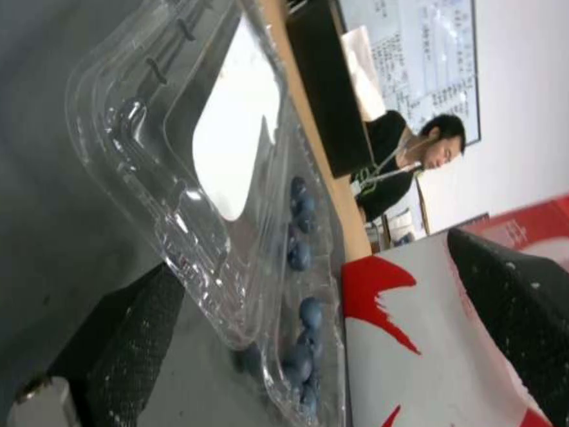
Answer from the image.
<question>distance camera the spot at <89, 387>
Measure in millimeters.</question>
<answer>65 millimeters.</answer>
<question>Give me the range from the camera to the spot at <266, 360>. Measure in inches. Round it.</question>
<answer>7 inches.</answer>
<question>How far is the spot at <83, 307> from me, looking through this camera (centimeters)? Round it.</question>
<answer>10 centimeters.</answer>
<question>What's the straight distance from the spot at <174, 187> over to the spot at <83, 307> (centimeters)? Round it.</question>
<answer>6 centimeters.</answer>
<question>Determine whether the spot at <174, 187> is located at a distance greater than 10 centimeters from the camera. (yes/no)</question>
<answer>Yes.</answer>
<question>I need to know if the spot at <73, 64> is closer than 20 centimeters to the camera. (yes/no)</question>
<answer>Yes.</answer>
